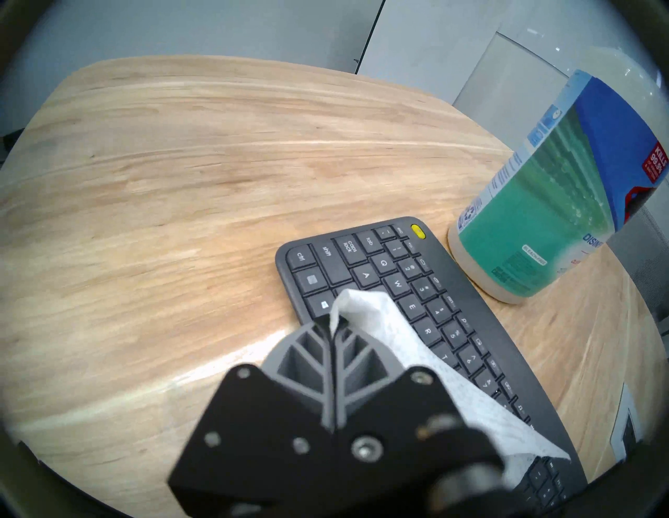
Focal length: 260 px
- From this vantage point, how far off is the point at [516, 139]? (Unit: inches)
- about 78.7in
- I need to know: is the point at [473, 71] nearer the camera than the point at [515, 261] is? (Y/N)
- N
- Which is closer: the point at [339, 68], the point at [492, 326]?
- the point at [492, 326]
